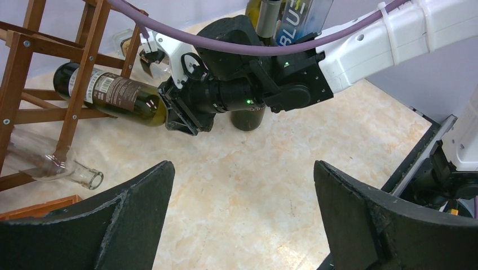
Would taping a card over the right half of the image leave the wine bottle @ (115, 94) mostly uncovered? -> yes
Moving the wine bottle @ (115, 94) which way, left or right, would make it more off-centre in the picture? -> left
